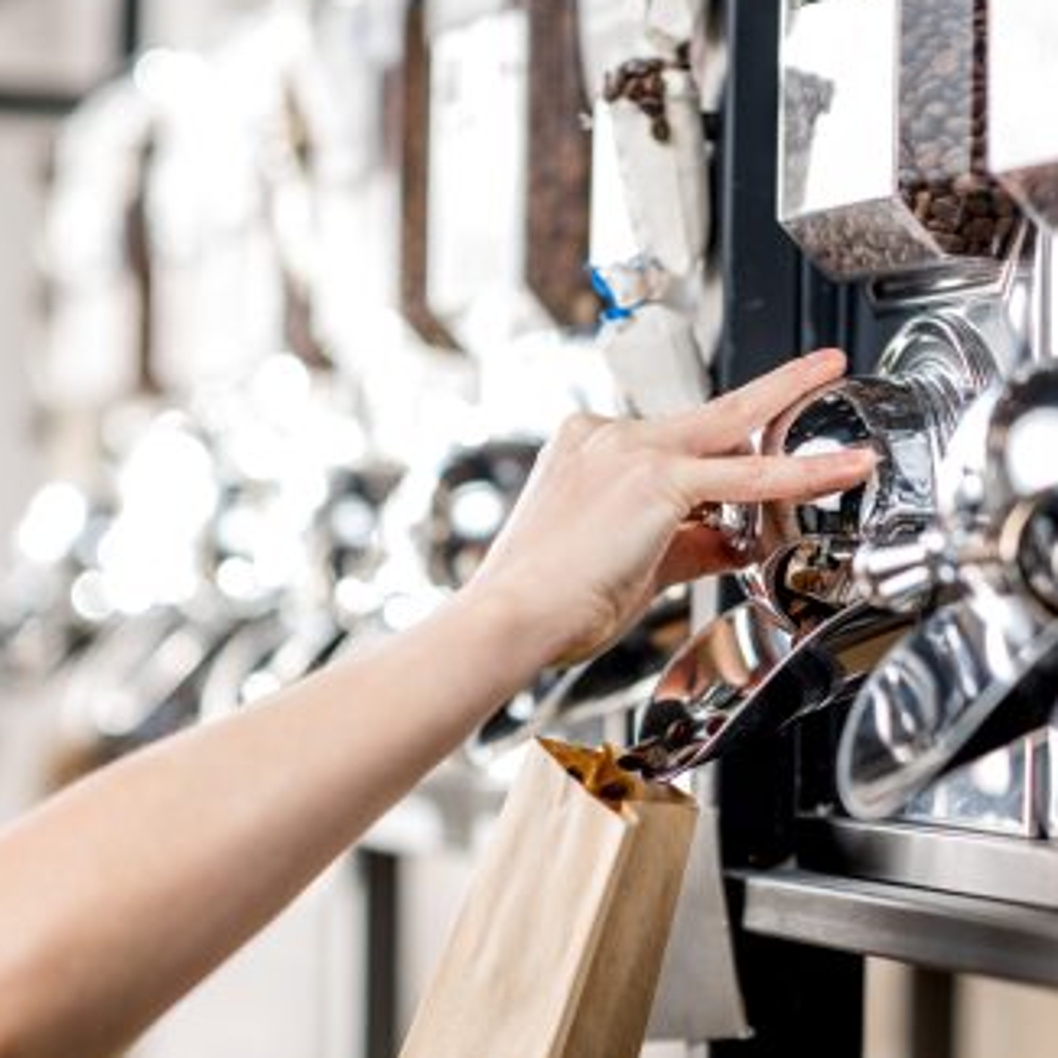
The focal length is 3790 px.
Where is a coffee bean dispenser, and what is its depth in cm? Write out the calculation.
Pixel: (825, 551)
Opposite edges: (672, 773), (965, 320)
Apparent span = √((965 − 672)² + (773 − 320)²) = 539 px
Actual span ≈ 25.1 cm
Depth = focal length × actual span / apparent span = 3790 × 25.1 / 539 = 176.5 cm
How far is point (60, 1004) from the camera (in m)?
1.709
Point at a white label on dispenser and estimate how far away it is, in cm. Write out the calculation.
Pixel: (476, 161)
Opposite edges: (460, 314), (486, 17)
Apparent span = √((486 − 460)² + (314 − 17)²) = 298 px
Actual span ≈ 17.7 cm
Depth = focal length × actual span / apparent span = 3790 × 17.7 / 298 = 225.1 cm
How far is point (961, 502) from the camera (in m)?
1.546
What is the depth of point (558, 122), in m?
2.152
